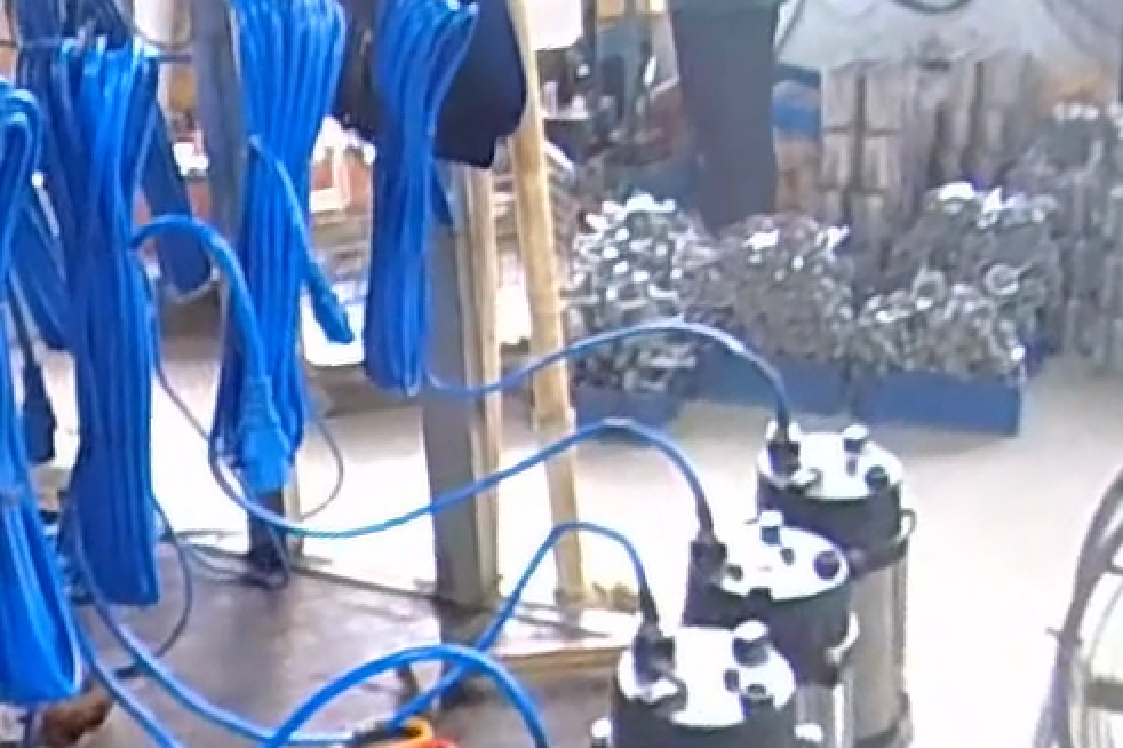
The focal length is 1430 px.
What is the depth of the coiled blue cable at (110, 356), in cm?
85.7
